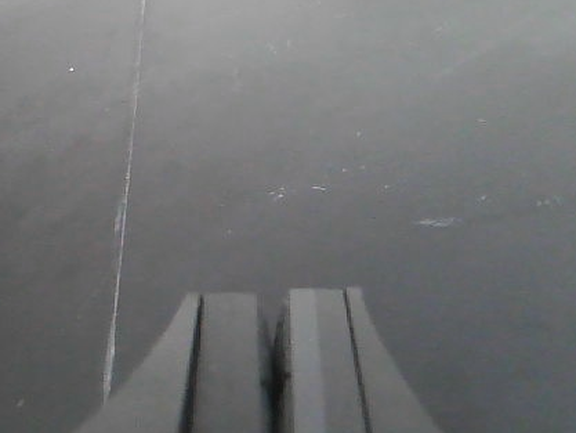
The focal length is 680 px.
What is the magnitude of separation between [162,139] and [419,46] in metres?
0.174

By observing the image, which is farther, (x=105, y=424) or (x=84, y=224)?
(x=84, y=224)

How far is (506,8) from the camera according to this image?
447mm

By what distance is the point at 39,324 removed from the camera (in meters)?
0.307

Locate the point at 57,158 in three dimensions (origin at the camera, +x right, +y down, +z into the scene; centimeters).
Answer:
(-13.9, -3.5, 40.6)

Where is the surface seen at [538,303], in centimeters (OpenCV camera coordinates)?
(9.7, 3.4, 27.1)

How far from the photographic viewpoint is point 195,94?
43.5 cm

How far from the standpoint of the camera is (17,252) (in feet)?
1.137

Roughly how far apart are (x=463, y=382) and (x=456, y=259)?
0.060m

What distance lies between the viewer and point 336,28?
47.0 cm

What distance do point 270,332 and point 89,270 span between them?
23.3 centimetres

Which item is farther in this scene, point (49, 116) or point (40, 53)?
point (40, 53)

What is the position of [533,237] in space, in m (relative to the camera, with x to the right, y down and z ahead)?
(0.106, 0.009, 0.296)

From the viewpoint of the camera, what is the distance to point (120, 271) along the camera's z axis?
0.324 m

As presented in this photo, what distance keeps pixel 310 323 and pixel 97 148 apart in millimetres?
331

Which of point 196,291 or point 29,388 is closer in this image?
point 29,388

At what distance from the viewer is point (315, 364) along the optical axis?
9.5 centimetres

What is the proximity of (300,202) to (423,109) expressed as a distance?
9.6cm

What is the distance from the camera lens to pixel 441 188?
1.075ft

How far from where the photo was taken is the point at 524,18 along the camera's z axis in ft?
1.421

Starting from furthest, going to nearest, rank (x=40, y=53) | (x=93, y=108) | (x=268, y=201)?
(x=40, y=53) → (x=93, y=108) → (x=268, y=201)

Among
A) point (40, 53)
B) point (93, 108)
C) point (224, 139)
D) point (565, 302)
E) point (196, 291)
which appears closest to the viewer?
point (565, 302)

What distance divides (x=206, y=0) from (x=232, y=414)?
504mm
